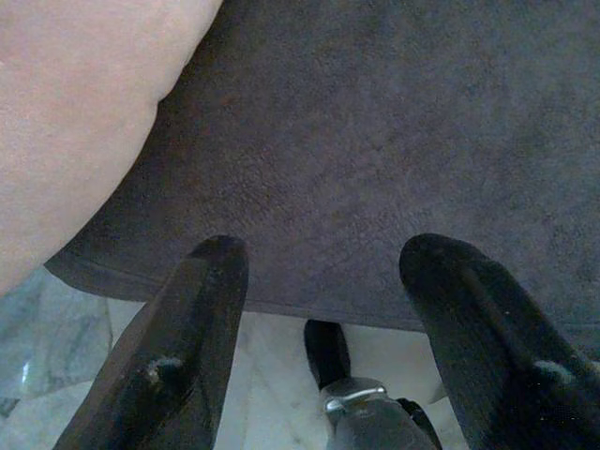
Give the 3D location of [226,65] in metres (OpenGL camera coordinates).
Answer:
(-0.049, 0.106, -0.248)

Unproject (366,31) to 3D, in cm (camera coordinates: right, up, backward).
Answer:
(4.2, 12.4, -23.9)

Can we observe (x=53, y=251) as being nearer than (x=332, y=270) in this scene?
Yes

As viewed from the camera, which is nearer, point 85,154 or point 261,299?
point 85,154

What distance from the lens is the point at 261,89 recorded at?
246 millimetres

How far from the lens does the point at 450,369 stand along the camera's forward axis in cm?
7.9

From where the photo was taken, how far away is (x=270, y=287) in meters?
0.271

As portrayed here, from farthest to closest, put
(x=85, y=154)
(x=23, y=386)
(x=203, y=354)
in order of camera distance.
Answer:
1. (x=23, y=386)
2. (x=85, y=154)
3. (x=203, y=354)

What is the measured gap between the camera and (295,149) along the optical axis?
9.60 inches

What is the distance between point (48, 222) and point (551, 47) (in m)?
0.293

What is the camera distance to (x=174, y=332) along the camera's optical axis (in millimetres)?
60

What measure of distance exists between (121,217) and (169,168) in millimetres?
51

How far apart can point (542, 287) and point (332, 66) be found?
0.202 metres

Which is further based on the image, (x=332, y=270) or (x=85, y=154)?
(x=332, y=270)

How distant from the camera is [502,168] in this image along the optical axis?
23.5cm

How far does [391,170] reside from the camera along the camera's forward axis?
239mm

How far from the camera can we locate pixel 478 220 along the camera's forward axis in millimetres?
241

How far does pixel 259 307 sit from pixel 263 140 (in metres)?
0.123

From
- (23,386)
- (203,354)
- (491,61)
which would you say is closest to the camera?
(203,354)

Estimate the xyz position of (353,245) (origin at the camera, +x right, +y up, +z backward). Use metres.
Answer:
(0.035, -0.013, -0.251)

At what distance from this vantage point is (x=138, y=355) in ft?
0.188

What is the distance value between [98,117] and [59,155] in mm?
21
